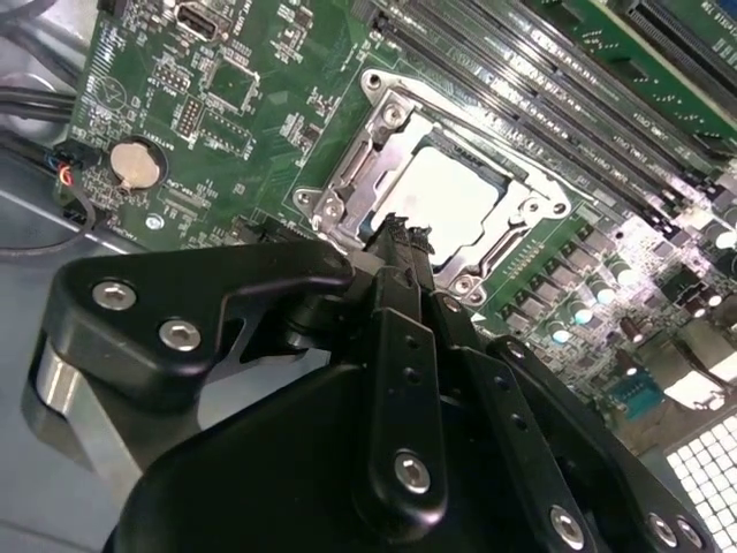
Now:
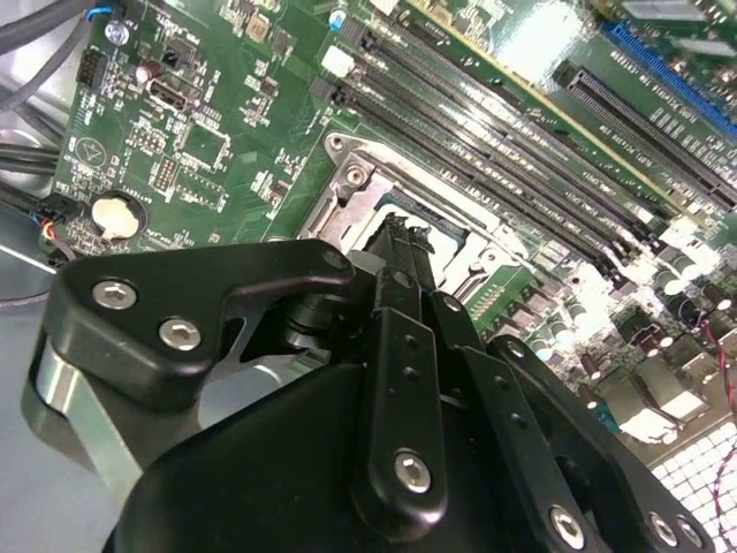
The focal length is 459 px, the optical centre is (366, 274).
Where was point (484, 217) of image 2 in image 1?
[526, 164]
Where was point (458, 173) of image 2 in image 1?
[502, 114]
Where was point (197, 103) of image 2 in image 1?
[225, 36]
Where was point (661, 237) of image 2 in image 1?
[718, 182]
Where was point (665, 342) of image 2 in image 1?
[713, 301]
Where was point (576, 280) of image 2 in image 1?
[620, 235]
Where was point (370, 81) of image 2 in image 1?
[412, 9]
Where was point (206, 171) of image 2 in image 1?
[233, 113]
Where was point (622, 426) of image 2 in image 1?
[667, 391]
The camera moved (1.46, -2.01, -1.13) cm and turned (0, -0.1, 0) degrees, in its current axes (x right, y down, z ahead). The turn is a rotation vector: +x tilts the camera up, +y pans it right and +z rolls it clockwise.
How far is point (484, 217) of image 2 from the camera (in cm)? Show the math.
Same point in image 1: (526, 164)
Lens distortion: small
Corrected for the turn = (526, 164) rotated by (0, 0.1, 0) degrees = (527, 164)
Disparity in y = 164 - 217 = -53 px
Pixels from centre = 164 - 274 = -110 px
Depth = (focal length · move down - pixels from centre · move ahead) / disparity = (459 · (-2.01) - (-110) · (-1.13)) / (-53) = (-922.59 - 124.3) / (-53) = -1046.89 / (-53) = 19.8 cm
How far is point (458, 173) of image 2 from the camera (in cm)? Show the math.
Same point in image 1: (502, 114)
Lens distortion: small
Corrected for the turn = (502, 114) rotated by (0, 0.1, 0) degrees = (503, 114)
Disparity in y = 114 - 173 = -59 px
Pixels from centre = 114 - 274 = -160 px
Depth = (focal length · move down - pixels from centre · move ahead) / disparity = (459 · (-2.01) - (-160) · (-1.13)) / (-59) = (-922.59 - 180.8) / (-59) = -1103.39 / (-59) = 18.7 cm
